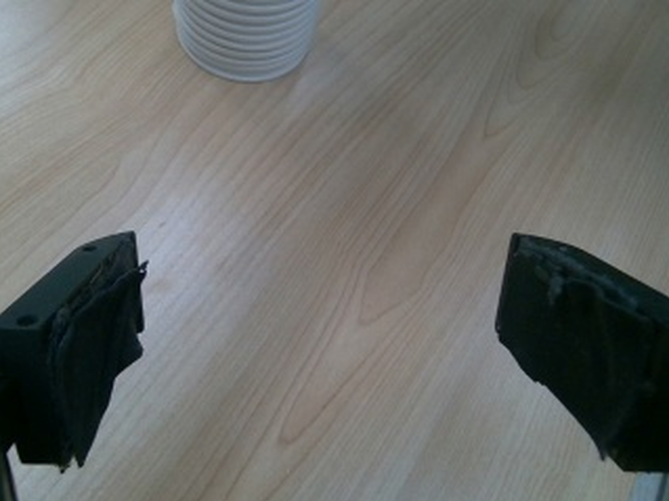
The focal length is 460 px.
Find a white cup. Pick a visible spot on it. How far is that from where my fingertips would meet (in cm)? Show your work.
Where the fingertips would meet: pixel (313, 282), depth: about 11.4 cm
White cup: pixel (246, 36), depth: about 20.8 cm
Ahead = object depth - fingertip depth = 20.8 - 11.4 = 9.4 cm
Right of the fingertips: about -2.3 cm
Down from the fingertips: about -10.6 cm
Straight-line distance = sqrt(ahead^2 + right^2 + down^2) = sqrt(9.4^2 + (-2.3)^2 + (-10.6)^2) = 14.4 cm
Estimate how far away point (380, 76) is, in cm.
24.7
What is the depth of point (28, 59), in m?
0.221
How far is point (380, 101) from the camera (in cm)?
24.0
